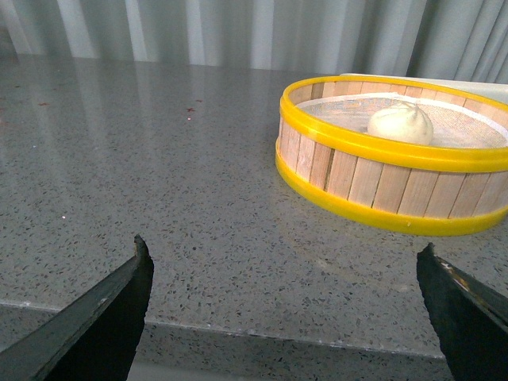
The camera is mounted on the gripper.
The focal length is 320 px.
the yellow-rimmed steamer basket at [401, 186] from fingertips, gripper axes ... 9.2 centimeters to the right, 3.3 centimeters down and 11.2 centimeters forward.
